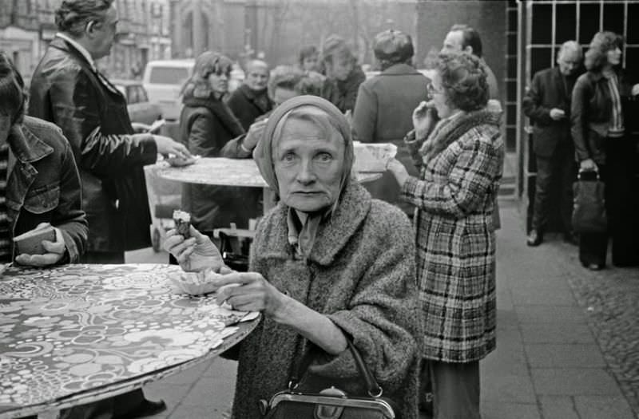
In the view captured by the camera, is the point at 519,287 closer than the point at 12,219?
No

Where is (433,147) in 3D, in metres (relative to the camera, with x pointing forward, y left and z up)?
(4.71, -0.53, 0.29)

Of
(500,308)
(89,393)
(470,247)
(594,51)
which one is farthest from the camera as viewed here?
(594,51)

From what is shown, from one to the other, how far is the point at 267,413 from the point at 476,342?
218 cm

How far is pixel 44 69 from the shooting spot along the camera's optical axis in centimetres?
484

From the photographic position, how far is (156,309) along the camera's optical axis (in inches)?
109

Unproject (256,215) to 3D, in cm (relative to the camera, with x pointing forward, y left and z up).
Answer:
(795, 50, -4)

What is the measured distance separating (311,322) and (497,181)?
232 centimetres

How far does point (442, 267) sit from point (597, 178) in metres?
4.42

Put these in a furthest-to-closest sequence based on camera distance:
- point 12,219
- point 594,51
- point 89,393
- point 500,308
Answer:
point 594,51 > point 500,308 > point 12,219 > point 89,393

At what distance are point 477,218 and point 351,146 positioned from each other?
1.92 metres

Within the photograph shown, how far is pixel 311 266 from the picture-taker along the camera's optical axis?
9.25 feet

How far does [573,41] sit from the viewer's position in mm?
9969

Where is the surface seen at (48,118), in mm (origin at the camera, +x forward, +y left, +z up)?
(4891, 1321, 444)

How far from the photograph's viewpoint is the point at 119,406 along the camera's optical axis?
5016mm

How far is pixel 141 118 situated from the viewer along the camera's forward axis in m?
23.5

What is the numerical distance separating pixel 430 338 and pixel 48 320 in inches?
93.7

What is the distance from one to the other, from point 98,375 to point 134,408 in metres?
3.00

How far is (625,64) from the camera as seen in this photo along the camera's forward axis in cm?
990

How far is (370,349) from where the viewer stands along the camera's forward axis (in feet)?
8.74

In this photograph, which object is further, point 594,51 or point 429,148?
point 594,51

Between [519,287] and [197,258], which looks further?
[519,287]

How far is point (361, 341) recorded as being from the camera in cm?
265
